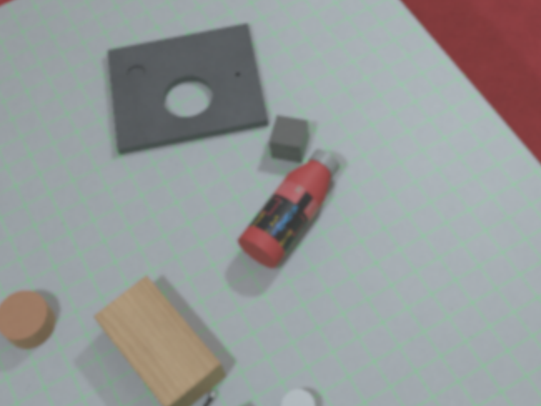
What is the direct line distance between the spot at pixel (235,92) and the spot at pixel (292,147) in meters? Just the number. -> 0.10
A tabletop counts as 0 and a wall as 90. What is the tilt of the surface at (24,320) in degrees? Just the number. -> 0
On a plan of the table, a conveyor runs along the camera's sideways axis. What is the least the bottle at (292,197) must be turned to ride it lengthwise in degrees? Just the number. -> 55
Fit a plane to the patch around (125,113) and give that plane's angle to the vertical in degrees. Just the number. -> 90
